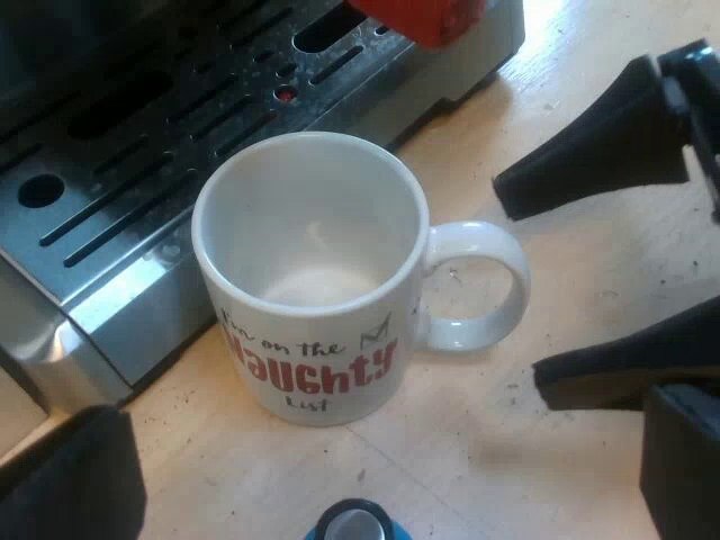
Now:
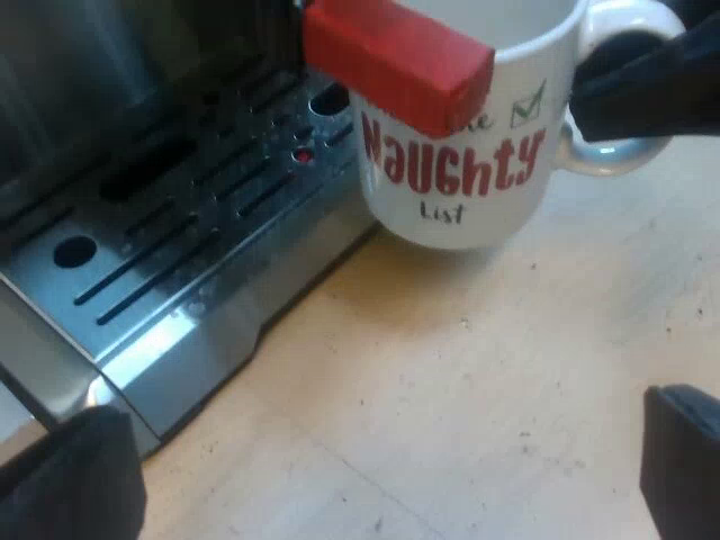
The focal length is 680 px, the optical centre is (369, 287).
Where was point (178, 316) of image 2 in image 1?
[151, 259]
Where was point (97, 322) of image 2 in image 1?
[64, 264]
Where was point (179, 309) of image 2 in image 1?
[152, 252]
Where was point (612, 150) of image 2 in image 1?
moved
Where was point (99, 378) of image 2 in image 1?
[66, 322]
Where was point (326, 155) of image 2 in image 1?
[310, 94]
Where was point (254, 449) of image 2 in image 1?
[233, 400]
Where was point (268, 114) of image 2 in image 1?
[248, 50]
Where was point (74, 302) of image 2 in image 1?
[40, 243]
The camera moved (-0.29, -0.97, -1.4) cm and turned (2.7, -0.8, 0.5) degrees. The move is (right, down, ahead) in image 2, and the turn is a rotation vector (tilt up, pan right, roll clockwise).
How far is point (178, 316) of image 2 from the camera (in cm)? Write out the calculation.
Same point in image 1: (151, 259)
Lens distortion: small
Corrected for the turn = (151, 259) rotated by (-2.7, 0.8, -0.5) degrees = (161, 293)
Parallax in y = 293 - 316 = -23 px
Pixels from centre = 293 - 287 = 6 px
Depth = (focal length × move down - pixels from centre × move ahead) / parallax = (680 × (-0.97) - 6 × (-1.4)) / (-23) = (-659.6 - (-8.4)) / (-23) = -651.2 / (-23) = 28.3 cm
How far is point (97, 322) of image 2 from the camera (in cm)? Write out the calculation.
Same point in image 1: (64, 264)
Lens distortion: small
Corrected for the turn = (64, 264) rotated by (-2.7, 0.8, -0.5) degrees = (75, 299)
Parallax in y = 299 - 322 = -23 px
Pixels from centre = 299 - 287 = 12 px
Depth = (focal length × move down - pixels from centre × move ahead) / parallax = (680 × (-0.97) - 12 × (-1.4)) / (-23) = (-659.6 - (-16.8)) / (-23) = -642.8 / (-23) = 27.9 cm
